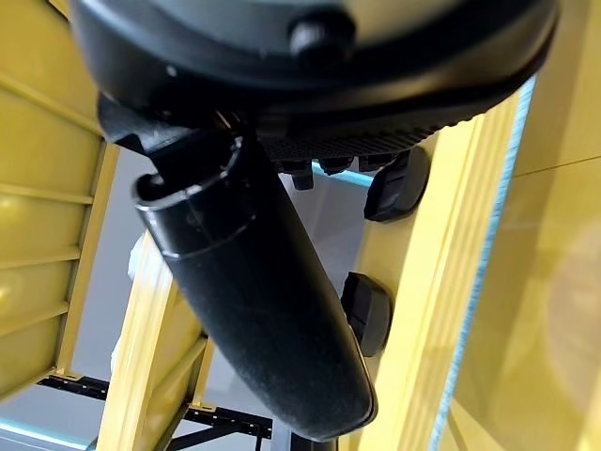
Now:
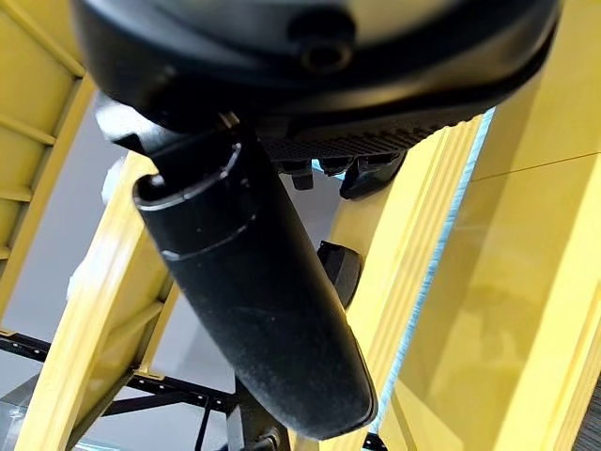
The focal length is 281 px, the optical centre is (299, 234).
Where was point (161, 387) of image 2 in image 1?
[215, 418]
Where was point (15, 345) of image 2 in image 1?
[84, 387]
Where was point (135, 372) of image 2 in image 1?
[190, 405]
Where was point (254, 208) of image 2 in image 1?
on the gripper
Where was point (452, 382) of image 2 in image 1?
[515, 407]
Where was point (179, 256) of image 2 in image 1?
on the gripper
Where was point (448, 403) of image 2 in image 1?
[512, 430]
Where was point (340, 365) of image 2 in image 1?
on the gripper
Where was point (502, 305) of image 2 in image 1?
[566, 321]
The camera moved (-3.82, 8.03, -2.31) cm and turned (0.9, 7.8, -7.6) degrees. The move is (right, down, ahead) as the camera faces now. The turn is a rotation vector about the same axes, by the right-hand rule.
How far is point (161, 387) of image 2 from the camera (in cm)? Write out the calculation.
In image 1: (215, 418)
Lens distortion: small
Without the rotation = (215, 418) rotated by (-0.9, -7.8, 7.6) degrees = (144, 419)
Disparity in y = 419 - 387 = 32 px
Pixels from centre = 419 - 234 = 185 px
Depth = (focal length × move down - pixels from centre × move ahead) / disparity = (281 × 8.03 - 185 × (-2.31)) / 32 = (2256.43 - (-427.35)) / 32 = 2683.78 / 32 = 83.9 cm
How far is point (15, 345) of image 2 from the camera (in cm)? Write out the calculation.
In image 1: (84, 387)
Lens distortion: small
Without the rotation = (84, 387) rotated by (-0.9, -7.8, 7.6) degrees = (-9, 377)
Disparity in y = 377 - 345 = 32 px
Pixels from centre = 377 - 234 = 143 px
Depth = (focal length × move down - pixels from centre × move ahead) / disparity = (281 × 8.03 - 143 × (-2.31)) / 32 = (2256.43 - (-330.33)) / 32 = 2586.76 / 32 = 80.8 cm
